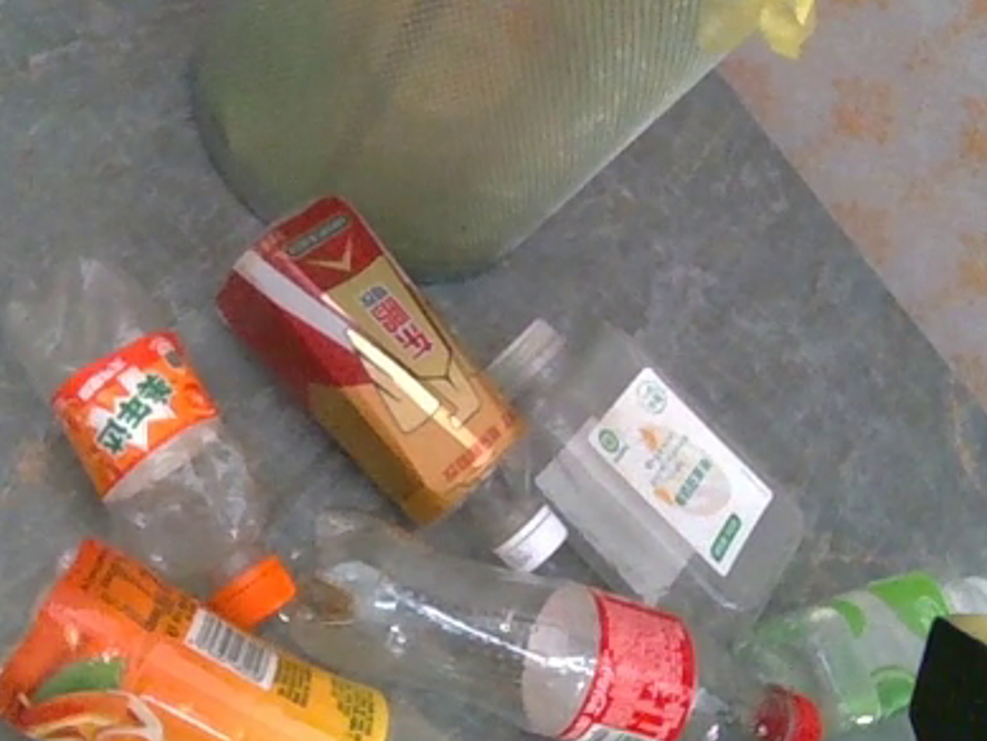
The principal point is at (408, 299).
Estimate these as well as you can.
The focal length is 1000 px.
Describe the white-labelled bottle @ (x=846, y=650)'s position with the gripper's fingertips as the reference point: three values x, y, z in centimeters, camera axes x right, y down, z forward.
19.7, 12.5, 35.6
